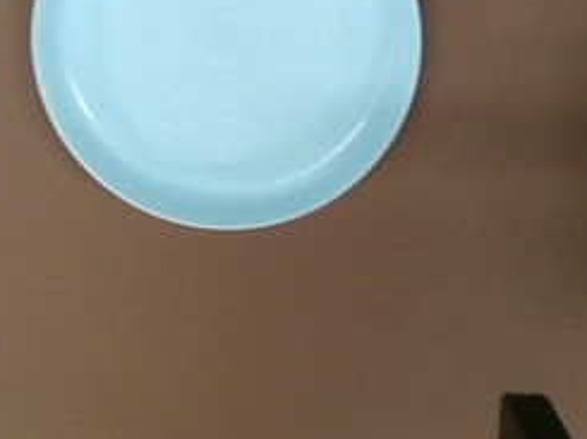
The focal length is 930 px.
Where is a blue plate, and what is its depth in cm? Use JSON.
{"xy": [224, 39], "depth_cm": 45.7}
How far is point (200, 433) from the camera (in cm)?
52.0
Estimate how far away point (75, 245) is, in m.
0.489
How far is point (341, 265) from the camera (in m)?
0.497
